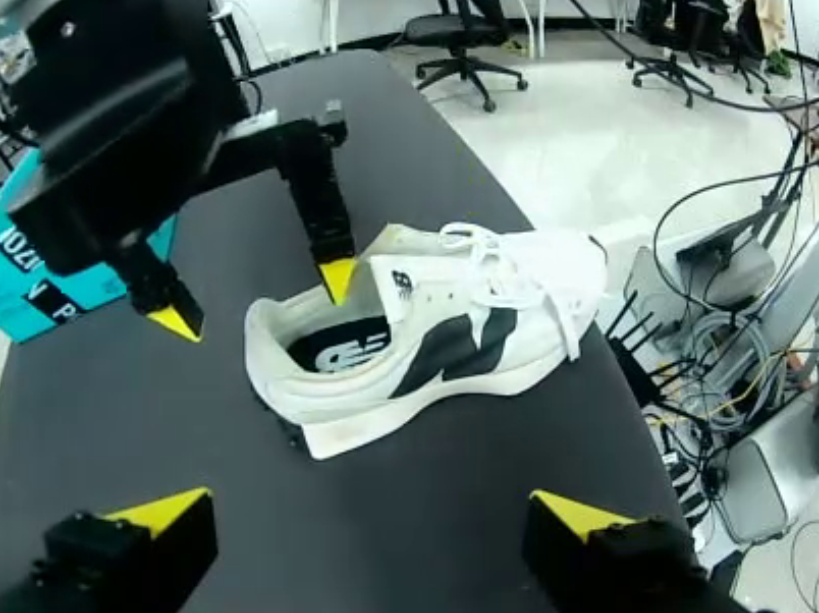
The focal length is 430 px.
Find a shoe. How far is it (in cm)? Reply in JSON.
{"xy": [437, 328], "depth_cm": 26.0}
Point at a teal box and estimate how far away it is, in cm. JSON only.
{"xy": [25, 267], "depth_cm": 38.1}
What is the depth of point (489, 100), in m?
1.91
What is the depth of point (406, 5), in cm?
247.3
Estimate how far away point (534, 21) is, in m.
2.42
